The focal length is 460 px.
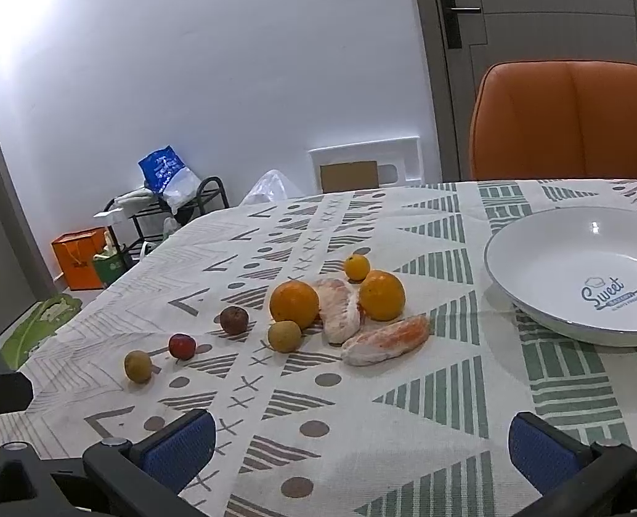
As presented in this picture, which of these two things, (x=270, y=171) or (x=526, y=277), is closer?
(x=526, y=277)

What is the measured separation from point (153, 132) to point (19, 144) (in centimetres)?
108.0

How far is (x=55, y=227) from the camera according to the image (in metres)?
2.609

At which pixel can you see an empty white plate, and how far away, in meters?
(605, 274), 0.348 meters

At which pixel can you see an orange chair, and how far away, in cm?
(584, 123), 76.5 cm

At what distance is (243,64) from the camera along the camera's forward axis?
1860mm

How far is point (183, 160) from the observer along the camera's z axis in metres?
2.154

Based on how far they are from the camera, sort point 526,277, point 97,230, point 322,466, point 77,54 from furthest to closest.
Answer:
point 97,230, point 77,54, point 526,277, point 322,466

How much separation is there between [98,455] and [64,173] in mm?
2793

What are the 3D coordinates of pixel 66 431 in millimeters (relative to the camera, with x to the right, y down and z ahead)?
(-211, 135, 319)

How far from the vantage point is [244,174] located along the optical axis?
2098 mm

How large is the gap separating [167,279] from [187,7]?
1.748 metres

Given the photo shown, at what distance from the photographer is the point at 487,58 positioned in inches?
61.37

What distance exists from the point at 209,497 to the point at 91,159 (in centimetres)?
248.3

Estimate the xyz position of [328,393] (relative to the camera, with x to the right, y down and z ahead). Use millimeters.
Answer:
(6, 93, 308)

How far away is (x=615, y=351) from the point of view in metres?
0.270

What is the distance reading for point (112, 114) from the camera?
2.140 meters

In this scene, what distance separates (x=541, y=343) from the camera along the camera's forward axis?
299 mm

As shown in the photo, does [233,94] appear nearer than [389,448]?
No
